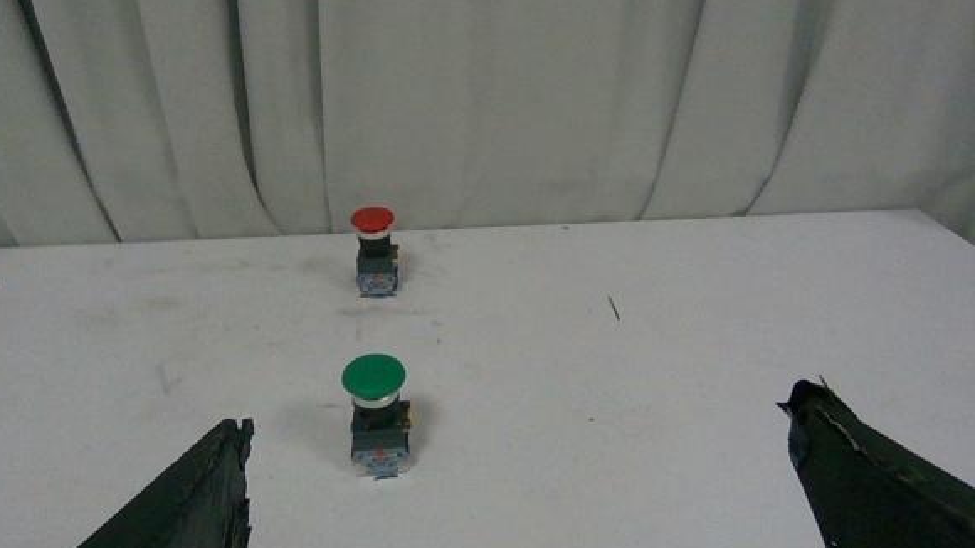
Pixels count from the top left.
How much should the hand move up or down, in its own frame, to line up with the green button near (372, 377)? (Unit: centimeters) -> down 18 centimeters
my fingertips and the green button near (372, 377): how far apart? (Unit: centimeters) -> 30 centimeters
